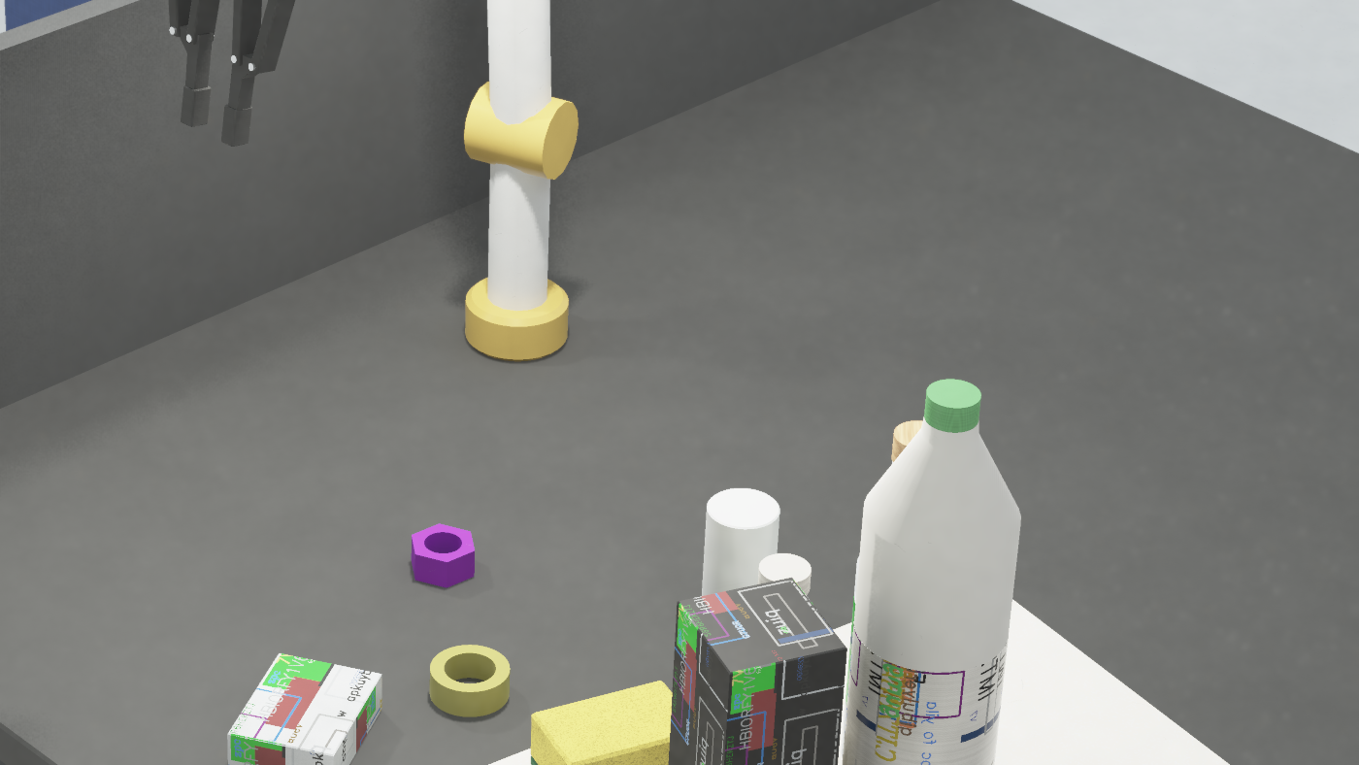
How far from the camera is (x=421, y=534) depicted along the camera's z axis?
2440mm

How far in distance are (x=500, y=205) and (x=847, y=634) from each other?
0.42 meters

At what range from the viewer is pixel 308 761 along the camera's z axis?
2234 mm

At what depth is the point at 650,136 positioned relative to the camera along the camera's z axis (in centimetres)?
296.1

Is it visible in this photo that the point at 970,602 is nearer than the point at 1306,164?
Yes

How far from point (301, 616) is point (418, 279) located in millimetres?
432

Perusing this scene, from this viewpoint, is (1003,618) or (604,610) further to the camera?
(604,610)

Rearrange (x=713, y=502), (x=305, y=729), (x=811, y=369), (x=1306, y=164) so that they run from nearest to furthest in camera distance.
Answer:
(x=305, y=729), (x=713, y=502), (x=811, y=369), (x=1306, y=164)

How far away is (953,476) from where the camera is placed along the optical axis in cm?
206.3

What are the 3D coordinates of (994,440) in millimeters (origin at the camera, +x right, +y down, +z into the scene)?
(217, 40, 2605)

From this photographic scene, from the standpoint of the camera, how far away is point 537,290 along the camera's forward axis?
2.65 metres

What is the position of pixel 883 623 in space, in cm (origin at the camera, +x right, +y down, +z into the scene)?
(11.4, 13.4, 210.4)

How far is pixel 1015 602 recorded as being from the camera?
2.44 meters

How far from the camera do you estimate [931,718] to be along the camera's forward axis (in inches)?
83.61

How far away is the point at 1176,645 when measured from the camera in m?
2.41

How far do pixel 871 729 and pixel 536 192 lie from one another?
1.992 feet

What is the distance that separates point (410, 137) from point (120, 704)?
2.032 ft
